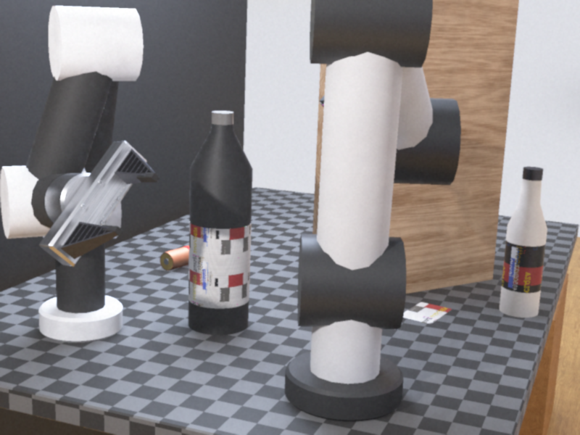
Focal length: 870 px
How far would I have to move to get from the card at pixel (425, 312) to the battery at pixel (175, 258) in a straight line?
about 0.45 metres

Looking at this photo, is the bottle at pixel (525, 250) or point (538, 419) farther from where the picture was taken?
point (538, 419)

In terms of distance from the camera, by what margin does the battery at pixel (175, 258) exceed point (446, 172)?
about 0.47 metres

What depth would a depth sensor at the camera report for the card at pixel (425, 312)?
about 1.36 metres

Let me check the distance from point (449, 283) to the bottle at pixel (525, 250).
about 0.20 metres

